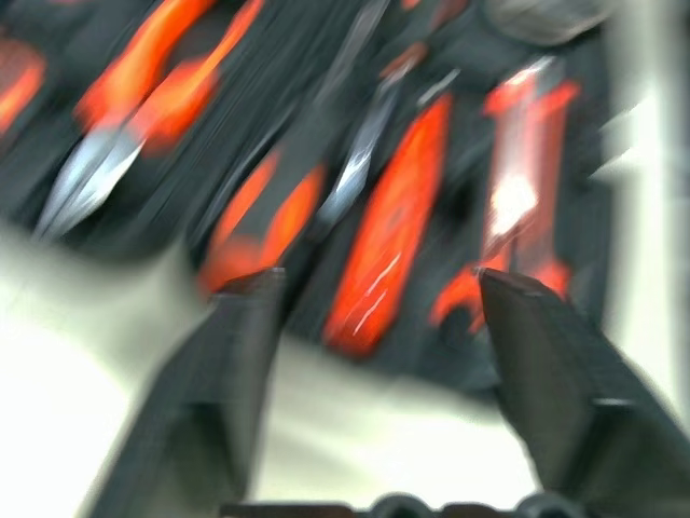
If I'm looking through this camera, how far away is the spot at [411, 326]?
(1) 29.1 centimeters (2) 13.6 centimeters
(2)
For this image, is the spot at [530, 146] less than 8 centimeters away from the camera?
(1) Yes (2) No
(2)
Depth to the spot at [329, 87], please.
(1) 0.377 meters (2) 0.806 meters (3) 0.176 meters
(3)
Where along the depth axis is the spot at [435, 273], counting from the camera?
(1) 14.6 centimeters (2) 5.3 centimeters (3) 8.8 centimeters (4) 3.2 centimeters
(1)
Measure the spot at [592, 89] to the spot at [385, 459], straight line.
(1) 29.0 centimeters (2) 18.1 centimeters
(2)
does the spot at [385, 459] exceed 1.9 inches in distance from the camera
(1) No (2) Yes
(2)
